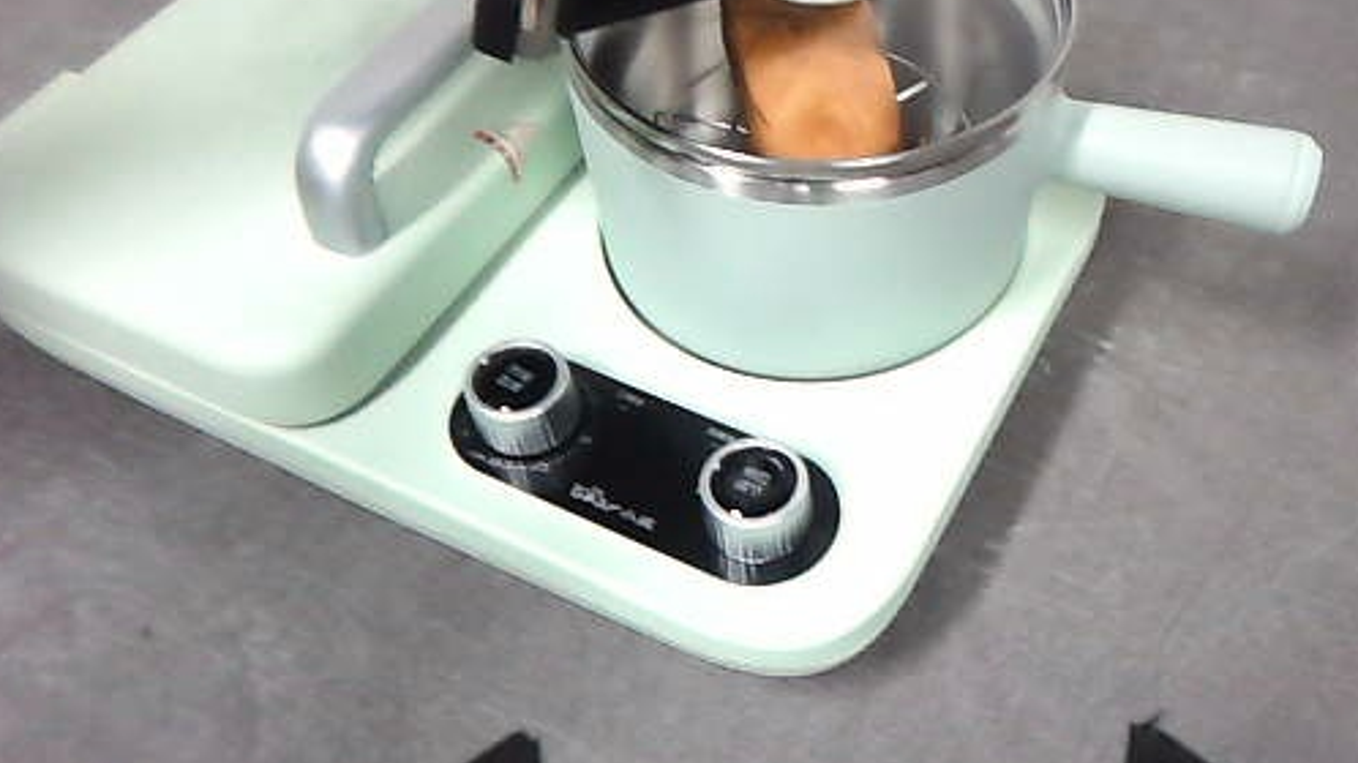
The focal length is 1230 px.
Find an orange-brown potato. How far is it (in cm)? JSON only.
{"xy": [813, 69], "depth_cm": 37.3}
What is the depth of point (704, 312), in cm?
39.2
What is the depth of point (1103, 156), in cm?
38.5
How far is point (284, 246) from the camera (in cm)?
39.5
